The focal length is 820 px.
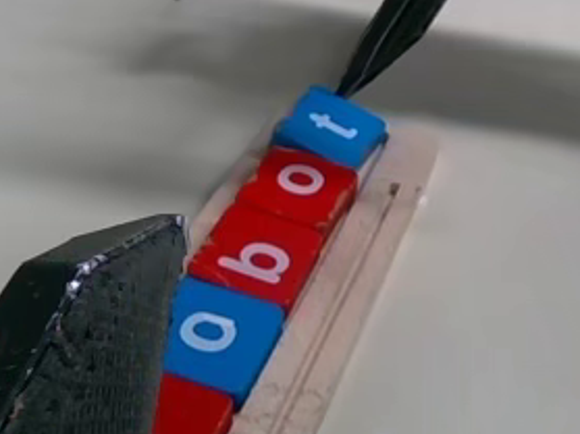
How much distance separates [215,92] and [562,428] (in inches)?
7.36

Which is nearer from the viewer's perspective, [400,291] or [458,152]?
[400,291]

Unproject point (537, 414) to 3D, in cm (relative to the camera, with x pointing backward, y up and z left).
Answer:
(-22.8, -5.6, -7.0)

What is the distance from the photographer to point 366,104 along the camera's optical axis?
336 millimetres

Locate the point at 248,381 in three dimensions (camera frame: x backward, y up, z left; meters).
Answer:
(-0.220, -0.042, 0.010)

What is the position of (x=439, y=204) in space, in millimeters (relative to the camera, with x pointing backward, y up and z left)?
(-294, 5, -55)

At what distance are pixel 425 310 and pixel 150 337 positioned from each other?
173 millimetres

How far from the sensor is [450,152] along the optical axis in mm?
316

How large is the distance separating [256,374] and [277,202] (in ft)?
0.22

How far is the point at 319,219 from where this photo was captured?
265mm

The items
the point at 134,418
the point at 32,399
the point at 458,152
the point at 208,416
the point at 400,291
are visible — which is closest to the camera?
the point at 32,399

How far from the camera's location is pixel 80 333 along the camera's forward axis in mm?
75

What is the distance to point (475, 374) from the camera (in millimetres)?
238

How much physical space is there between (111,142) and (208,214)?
0.06m

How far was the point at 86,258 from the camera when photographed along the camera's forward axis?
0.08 metres

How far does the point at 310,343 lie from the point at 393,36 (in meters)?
0.13

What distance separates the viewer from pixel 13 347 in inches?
2.74

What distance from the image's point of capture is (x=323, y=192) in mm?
274

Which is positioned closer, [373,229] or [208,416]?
[208,416]

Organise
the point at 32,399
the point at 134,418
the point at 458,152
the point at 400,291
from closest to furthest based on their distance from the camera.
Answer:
the point at 32,399
the point at 134,418
the point at 400,291
the point at 458,152

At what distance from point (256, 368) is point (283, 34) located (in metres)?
0.19

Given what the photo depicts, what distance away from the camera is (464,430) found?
224 mm
